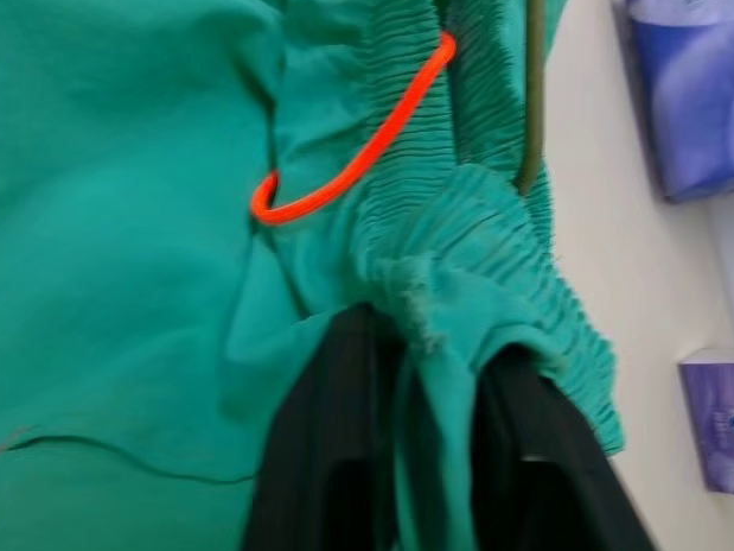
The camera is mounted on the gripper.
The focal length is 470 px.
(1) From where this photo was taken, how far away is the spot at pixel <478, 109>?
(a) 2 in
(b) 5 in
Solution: b
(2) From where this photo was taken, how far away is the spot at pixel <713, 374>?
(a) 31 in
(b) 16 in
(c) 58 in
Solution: b
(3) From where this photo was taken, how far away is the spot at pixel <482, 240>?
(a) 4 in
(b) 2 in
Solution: a
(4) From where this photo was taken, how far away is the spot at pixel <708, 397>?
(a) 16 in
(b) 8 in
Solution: a
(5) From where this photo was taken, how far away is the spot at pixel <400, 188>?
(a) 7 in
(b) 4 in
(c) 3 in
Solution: b
